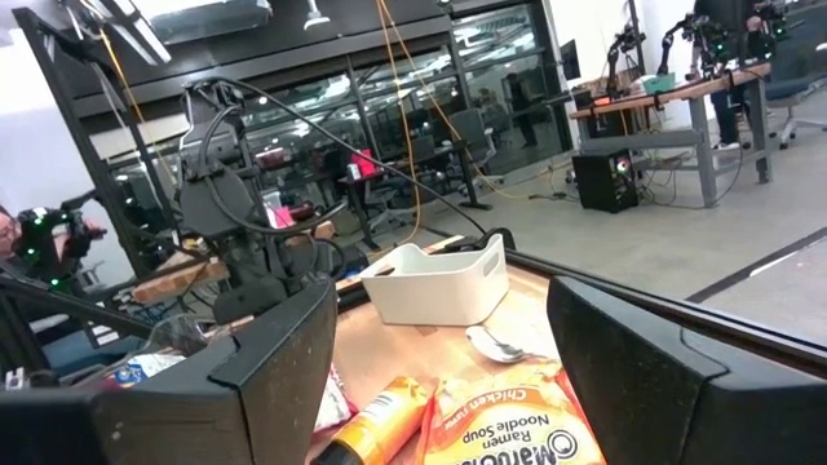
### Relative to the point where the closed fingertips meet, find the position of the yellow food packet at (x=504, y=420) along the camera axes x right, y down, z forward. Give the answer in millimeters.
[60, 127, 209]

